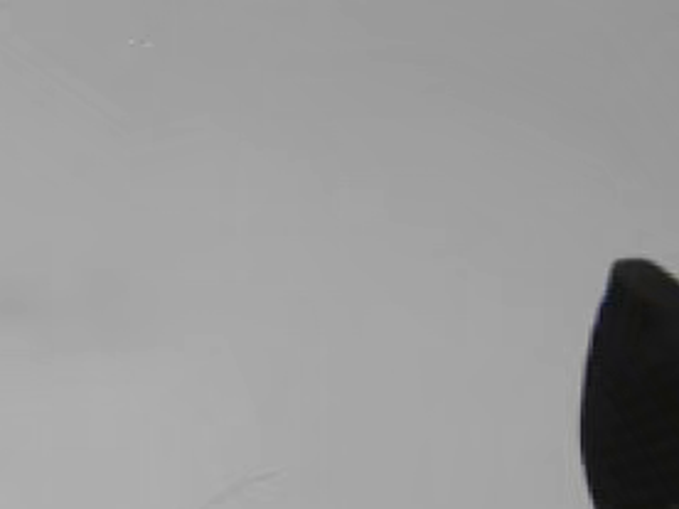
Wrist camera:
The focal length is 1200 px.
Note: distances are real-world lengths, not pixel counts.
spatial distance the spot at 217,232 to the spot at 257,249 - 0.014 meters
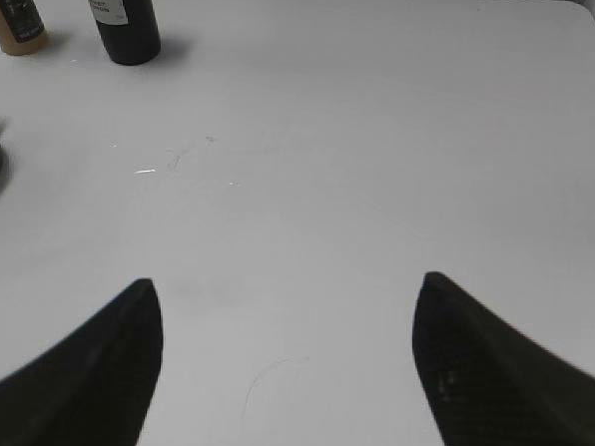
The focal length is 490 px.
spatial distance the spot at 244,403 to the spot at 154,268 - 0.122 meters
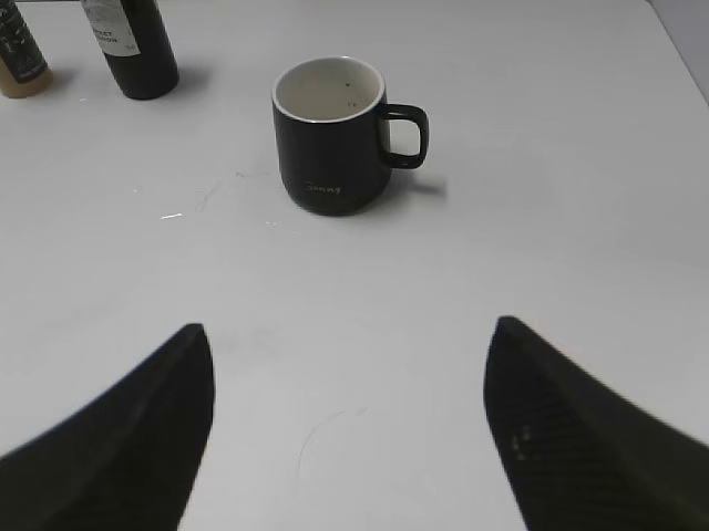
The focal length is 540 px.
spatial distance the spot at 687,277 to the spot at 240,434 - 0.309 meters
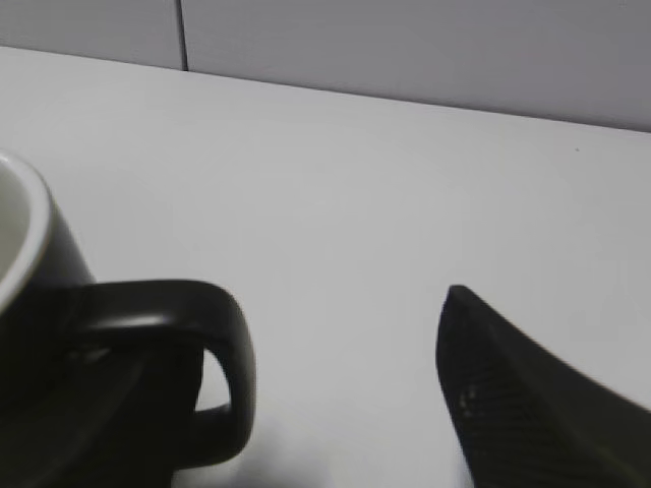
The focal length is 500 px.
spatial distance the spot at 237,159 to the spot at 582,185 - 0.181 meters
